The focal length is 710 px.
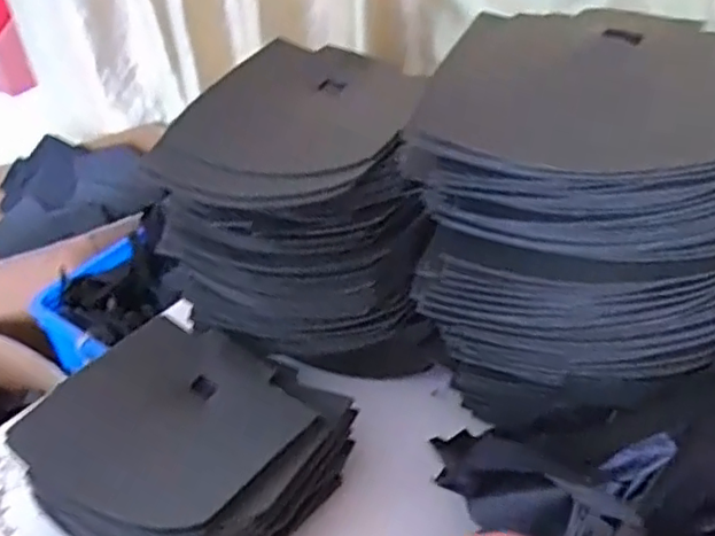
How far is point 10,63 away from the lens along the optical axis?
171.3 centimetres

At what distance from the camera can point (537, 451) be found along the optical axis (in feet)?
1.852

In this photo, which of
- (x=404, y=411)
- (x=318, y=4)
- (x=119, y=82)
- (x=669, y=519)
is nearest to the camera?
(x=669, y=519)

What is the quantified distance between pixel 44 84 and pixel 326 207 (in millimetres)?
1172

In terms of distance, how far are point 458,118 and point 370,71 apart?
15.9 cm

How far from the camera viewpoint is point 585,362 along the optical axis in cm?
54.3

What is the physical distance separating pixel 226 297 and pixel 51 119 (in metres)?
1.073

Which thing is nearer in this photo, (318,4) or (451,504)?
(451,504)

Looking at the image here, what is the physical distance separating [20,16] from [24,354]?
2.307 ft

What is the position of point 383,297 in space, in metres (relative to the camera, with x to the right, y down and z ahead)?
(0.023, 0.027, 0.631)

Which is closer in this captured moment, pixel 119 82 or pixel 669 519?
pixel 669 519

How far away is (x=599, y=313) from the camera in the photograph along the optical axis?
0.532 m

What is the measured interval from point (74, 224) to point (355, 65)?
1.036 meters

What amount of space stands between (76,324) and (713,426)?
877 mm

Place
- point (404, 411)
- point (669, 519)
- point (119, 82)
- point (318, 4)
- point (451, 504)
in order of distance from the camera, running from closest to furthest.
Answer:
point (669, 519) → point (451, 504) → point (404, 411) → point (318, 4) → point (119, 82)

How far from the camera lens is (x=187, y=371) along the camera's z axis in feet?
2.131

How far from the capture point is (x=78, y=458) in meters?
0.609

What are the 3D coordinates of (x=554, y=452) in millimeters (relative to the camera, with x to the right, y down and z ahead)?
(156, 146, 558)

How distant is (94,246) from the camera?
4.382ft

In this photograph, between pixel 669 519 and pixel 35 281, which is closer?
pixel 669 519

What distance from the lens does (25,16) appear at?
144.4cm

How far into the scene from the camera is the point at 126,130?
154.9 cm

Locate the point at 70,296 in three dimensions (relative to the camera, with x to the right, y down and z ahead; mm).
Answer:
(-448, 45, 1086)
